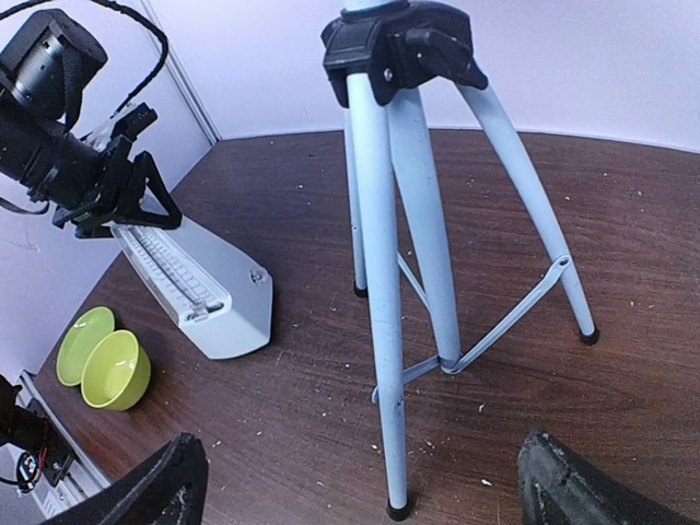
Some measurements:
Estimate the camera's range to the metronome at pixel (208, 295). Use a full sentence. The range from the camera to the metronome at pixel (208, 295) is 0.351 m.
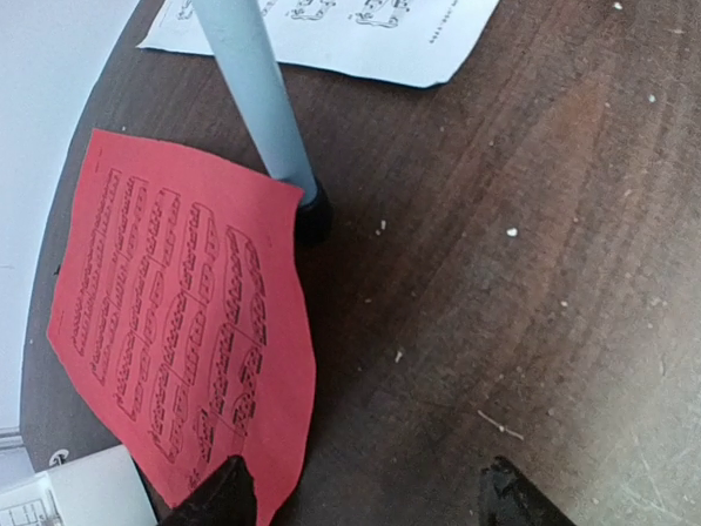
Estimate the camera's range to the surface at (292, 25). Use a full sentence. The range from the camera to the surface at (292, 25) is 0.185 m.
